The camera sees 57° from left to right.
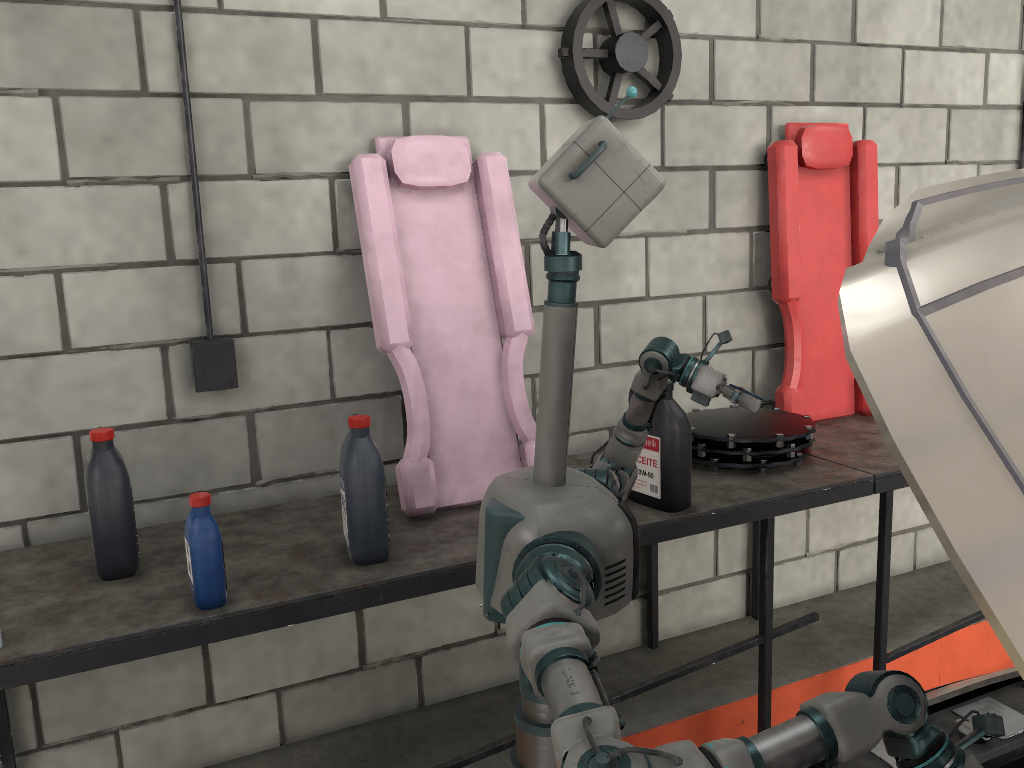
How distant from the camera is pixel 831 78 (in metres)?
3.02

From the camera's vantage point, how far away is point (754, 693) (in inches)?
107.32

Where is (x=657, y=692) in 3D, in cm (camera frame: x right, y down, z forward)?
(42.7, 90.5, 275.1)

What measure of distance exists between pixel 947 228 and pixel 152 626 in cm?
148.6

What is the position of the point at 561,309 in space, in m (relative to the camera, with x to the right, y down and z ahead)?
(0.074, -0.111, 1.394)

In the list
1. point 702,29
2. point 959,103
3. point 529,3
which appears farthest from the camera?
point 959,103

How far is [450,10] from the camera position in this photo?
2438mm

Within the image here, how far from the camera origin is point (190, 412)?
90.93 inches

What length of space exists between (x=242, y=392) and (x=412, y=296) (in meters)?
0.49

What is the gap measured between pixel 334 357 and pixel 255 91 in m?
0.68

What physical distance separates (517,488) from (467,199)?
3.980ft

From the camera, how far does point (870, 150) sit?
3004 mm

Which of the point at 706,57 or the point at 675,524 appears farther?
the point at 706,57

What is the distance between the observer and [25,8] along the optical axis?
2024mm

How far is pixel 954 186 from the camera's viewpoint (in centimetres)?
103.3

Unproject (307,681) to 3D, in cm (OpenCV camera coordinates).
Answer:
(-55.8, 81.2, 256.0)

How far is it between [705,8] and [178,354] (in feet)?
5.90

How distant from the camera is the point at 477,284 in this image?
7.990 ft

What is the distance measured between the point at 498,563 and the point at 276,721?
4.711 feet

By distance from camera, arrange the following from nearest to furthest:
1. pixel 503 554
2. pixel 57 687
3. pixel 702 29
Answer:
1. pixel 503 554
2. pixel 57 687
3. pixel 702 29

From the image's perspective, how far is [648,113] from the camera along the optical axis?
2.66m

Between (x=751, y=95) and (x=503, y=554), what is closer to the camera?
(x=503, y=554)

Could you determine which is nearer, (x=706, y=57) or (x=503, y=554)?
(x=503, y=554)
